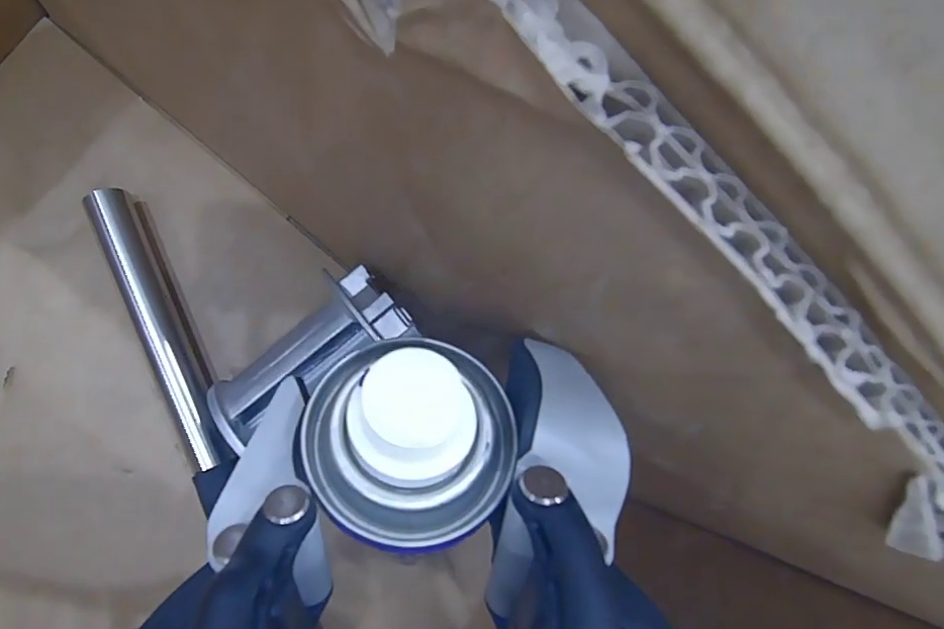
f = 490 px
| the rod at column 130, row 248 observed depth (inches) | 6.4 |
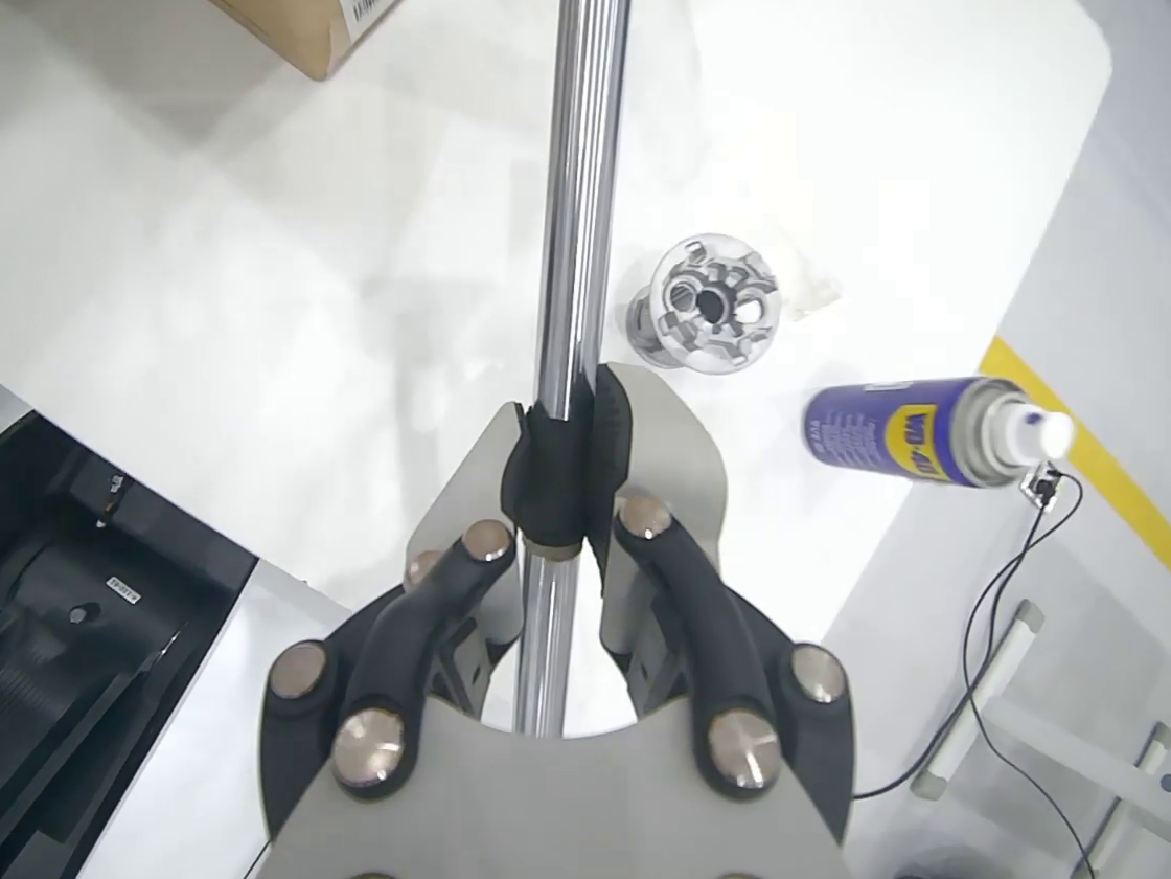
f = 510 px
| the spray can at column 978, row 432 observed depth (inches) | 7.3 |
